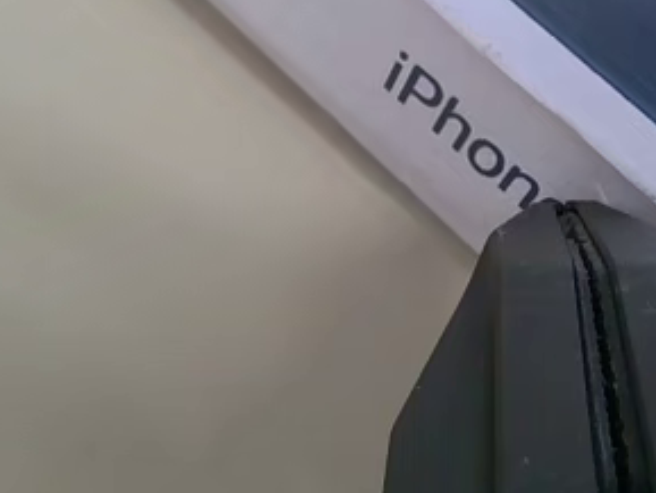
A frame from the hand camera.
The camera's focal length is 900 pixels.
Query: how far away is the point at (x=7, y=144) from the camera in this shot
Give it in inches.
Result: 4.7 in
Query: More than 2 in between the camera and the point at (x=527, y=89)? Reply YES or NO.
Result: YES
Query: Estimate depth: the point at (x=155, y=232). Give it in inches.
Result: 4.6 in
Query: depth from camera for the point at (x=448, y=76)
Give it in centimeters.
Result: 10.0 cm
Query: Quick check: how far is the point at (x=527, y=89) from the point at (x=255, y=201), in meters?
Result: 0.045 m
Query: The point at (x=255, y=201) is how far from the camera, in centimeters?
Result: 12.4 cm
